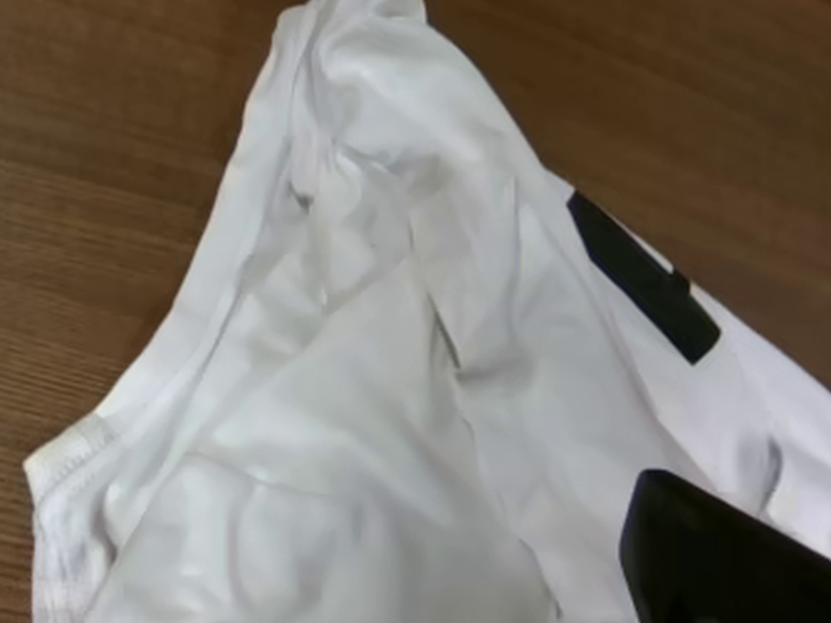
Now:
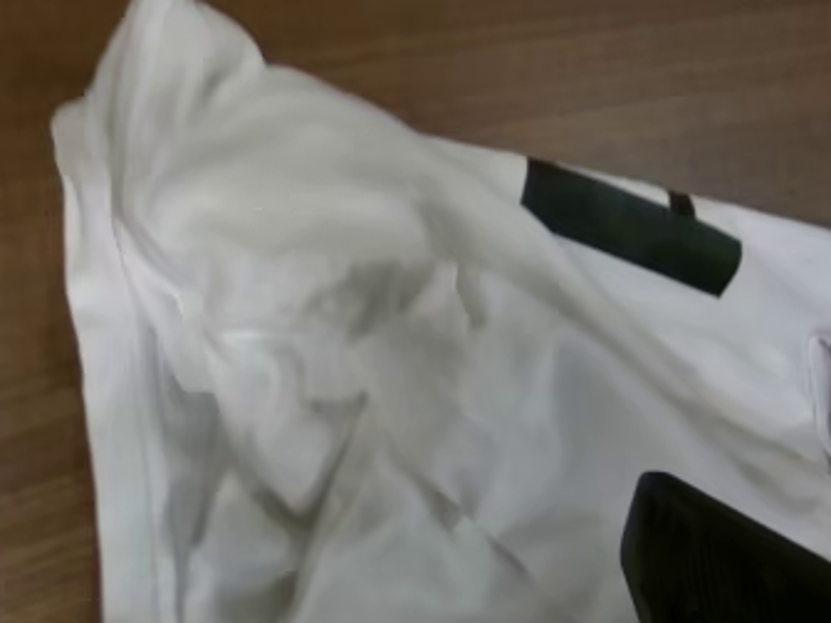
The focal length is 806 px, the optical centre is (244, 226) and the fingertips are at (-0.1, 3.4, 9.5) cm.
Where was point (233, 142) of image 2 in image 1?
[396, 42]
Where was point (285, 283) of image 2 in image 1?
[392, 136]
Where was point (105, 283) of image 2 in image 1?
[273, 107]
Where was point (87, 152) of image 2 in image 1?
[298, 28]
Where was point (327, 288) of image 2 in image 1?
[417, 155]
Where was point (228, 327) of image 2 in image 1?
[343, 150]
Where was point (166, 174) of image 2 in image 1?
[349, 35]
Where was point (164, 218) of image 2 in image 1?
[334, 64]
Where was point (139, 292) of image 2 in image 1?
[293, 119]
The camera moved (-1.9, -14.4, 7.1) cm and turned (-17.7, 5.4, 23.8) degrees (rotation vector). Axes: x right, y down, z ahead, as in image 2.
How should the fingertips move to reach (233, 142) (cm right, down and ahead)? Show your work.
Same point in image 1: (396, 42)
Lens distortion: small
Without the rotation = (396, 42) rotated by (17.7, -5.4, -23.8) degrees = (182, -278)
Shift in y = -278 - 142 = -420 px
Pixels from centre = -278 - 226 = -504 px
Depth = (focal length * move down - pixels from centre * move ahead) / shift = (806 * (-14.4) - (-504) * 7.1) / (-420) = (-11606.4 - (-3578.4)) / (-420) = -8028 / (-420) = 19.1 cm
Right of the camera = (x - centre x) * depth / focal length = (233 - 244) * 19.1 / 806 = -0.3 cm
Down from the camera = (y - centre y) * depth / focal length = (142 - 226) * 19.1 / 806 = -2.0 cm
From the fingertips = (right, down, depth) - fingertips = (-0.3, -2.0, 19.1) - (-0.1, 3.4, 9.5) = (-0.2, -5.4, 9.6) cm
If I closed now, would that point be between the fingertips? no
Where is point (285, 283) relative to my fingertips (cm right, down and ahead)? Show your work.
Same point in image 1: (392, 136)
Lens distortion: small
Without the rotation = (392, 136) rotated by (17.7, -5.4, -23.8) degrees = (219, -167)
Shift in y = -167 - 283 = -450 px
Pixels from centre = -167 - 226 = -393 px
Depth = (focal length * move down - pixels from centre * move ahead) / shift = (806 * (-14.4) - (-393) * 7.1) / (-450) = (-11606.4 - (-2790.3)) / (-450) = -8816.1 / (-450) = 19.6 cm
Right of the camera = (x - centre x) * depth / focal length = (285 - 244) * 19.6 / 806 = 1.0 cm
Down from the camera = (y - centre y) * depth / focal length = (283 - 226) * 19.6 / 806 = 1.4 cm
From the fingertips = (right, down, depth) - fingertips = (1.0, 1.4, 19.6) - (-0.1, 3.4, 9.5) = (1.1, -2.0, 10.1) cm
If I closed now, would that point be between the fingertips? no
